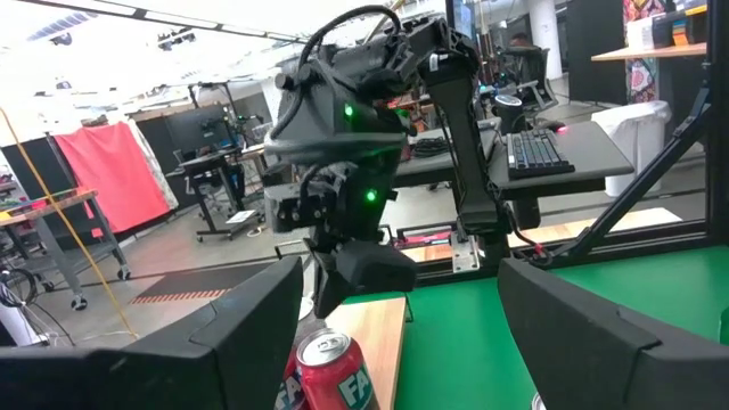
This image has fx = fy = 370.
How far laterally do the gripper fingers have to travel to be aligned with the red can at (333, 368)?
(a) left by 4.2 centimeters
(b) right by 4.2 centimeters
(a)
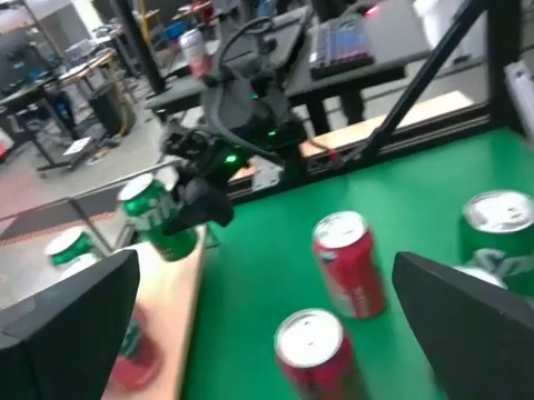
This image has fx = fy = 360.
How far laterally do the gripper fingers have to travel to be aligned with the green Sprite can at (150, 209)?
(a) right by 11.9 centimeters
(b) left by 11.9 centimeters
(b)
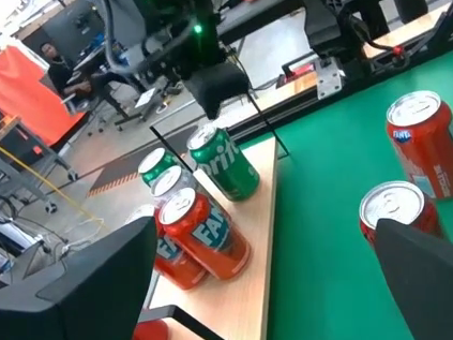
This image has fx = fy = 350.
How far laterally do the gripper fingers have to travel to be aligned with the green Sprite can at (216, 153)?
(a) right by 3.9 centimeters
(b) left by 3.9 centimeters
(b)
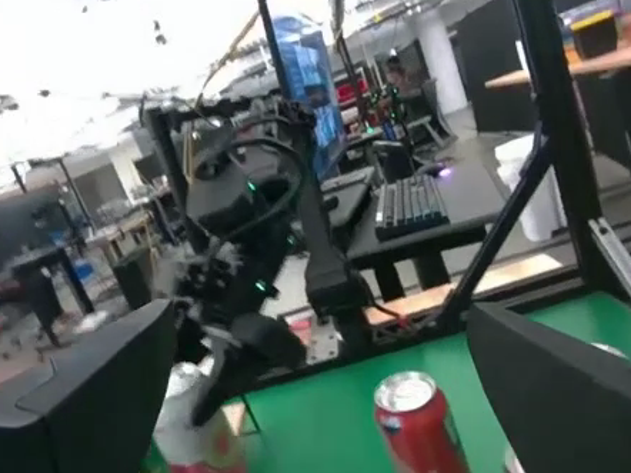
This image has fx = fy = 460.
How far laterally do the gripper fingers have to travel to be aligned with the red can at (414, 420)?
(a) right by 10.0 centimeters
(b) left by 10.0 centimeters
(a)
